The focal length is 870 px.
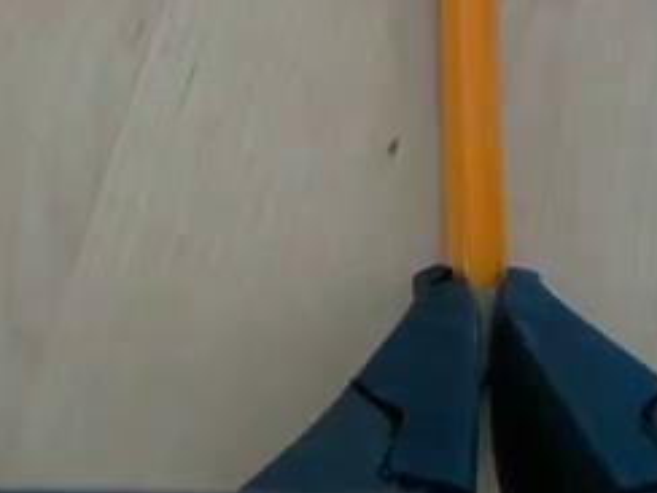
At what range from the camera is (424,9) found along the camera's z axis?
4.77 inches

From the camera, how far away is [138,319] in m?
0.109

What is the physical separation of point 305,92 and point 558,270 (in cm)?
4.1

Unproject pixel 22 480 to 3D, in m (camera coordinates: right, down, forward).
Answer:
(-0.035, 0.026, 0.104)

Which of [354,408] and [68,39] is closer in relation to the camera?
[354,408]

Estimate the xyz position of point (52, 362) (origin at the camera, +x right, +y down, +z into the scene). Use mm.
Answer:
(-33, 14, 107)

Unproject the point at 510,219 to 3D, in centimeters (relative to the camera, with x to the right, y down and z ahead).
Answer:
(2.4, -0.4, 11.3)

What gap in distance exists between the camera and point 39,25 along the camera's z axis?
11.7 cm

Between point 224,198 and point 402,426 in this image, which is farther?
point 224,198

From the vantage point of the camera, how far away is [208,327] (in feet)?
0.357

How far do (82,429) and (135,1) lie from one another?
0.057m

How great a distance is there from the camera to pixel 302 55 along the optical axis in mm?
118

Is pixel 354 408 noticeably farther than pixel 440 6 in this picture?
No

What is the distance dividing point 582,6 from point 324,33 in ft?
0.123

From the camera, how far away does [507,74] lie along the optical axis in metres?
0.118

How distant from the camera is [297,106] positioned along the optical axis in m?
0.116

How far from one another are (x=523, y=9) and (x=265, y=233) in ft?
0.160

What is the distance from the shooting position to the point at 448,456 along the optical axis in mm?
63

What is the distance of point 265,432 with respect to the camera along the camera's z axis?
0.106 m
